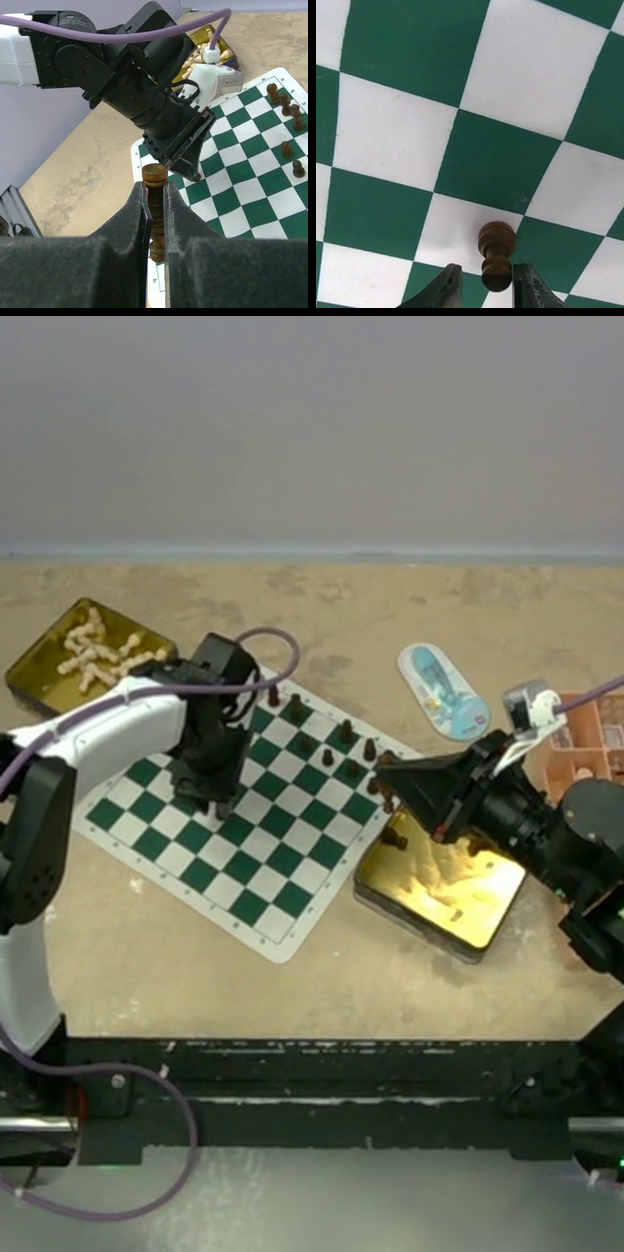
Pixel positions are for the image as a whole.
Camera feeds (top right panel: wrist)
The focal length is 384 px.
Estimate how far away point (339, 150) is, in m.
0.133
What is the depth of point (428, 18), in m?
0.110
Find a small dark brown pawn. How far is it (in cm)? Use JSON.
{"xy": [496, 256], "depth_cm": 14.7}
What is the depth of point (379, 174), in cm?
13.9
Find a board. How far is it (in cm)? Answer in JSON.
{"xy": [521, 70], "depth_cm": 12.0}
